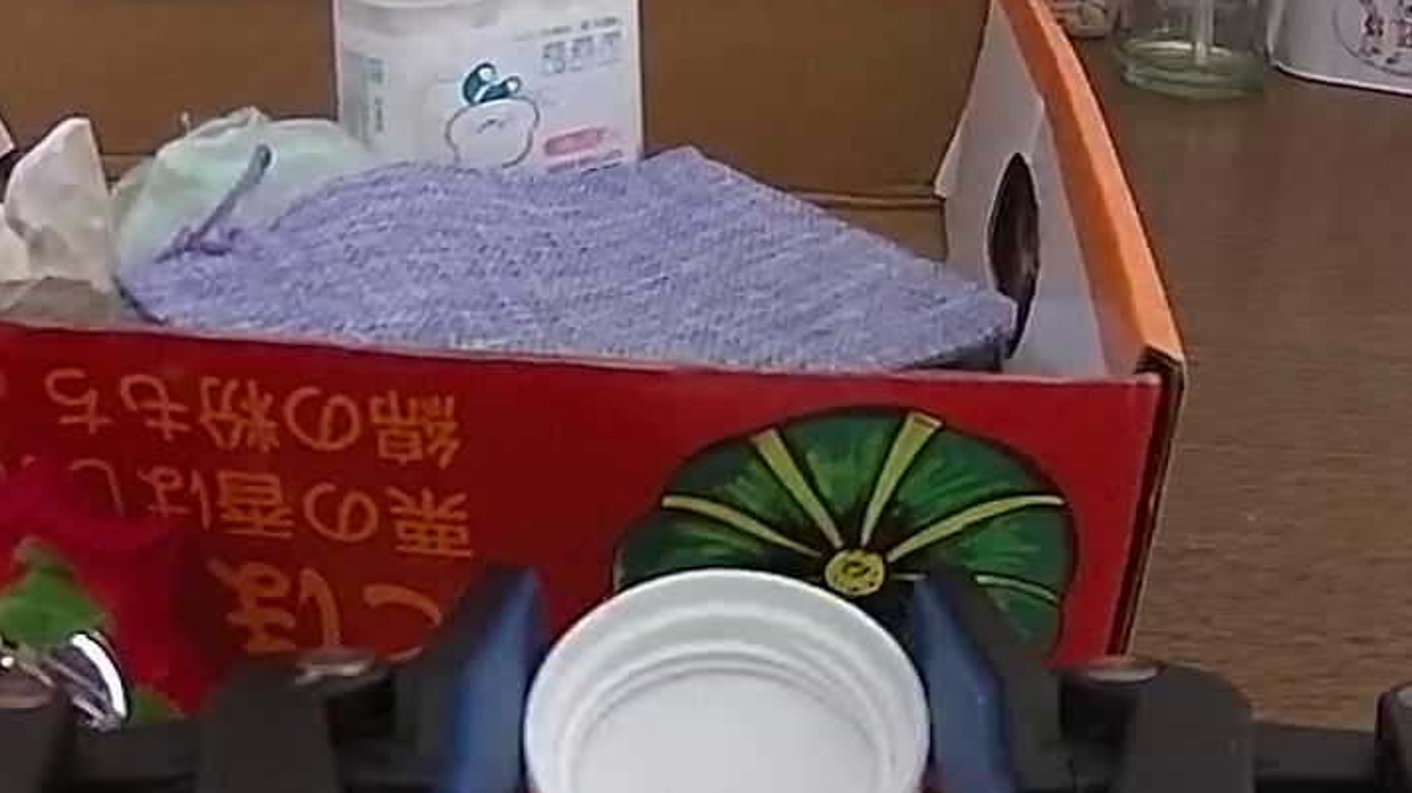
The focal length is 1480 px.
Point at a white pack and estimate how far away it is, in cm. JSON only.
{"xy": [488, 52], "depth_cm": 29.5}
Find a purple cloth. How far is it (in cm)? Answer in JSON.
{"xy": [568, 260], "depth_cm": 27.7}
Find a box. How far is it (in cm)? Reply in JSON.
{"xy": [409, 468], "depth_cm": 18.3}
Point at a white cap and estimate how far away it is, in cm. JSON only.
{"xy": [726, 756], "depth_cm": 11.9}
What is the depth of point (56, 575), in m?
0.169
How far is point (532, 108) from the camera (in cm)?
30.5
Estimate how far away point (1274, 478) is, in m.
0.280
